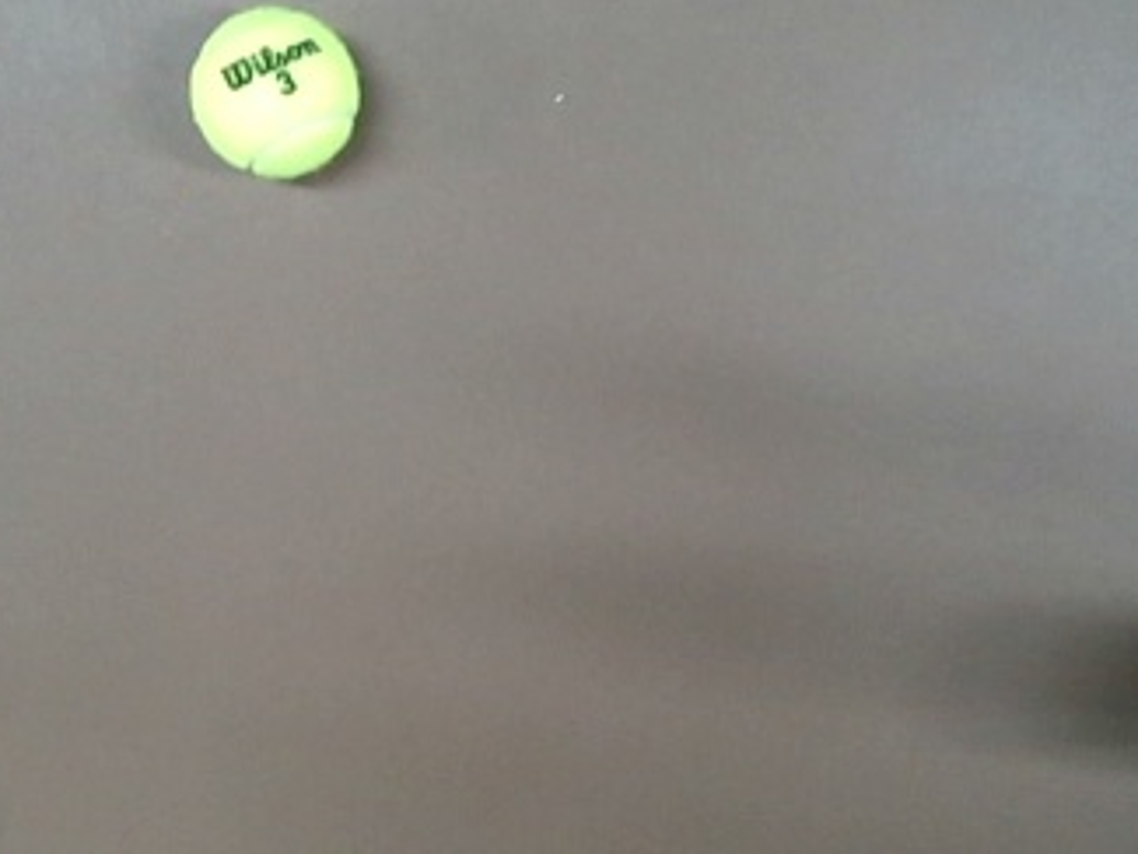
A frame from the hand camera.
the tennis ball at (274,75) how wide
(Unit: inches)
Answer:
2.6
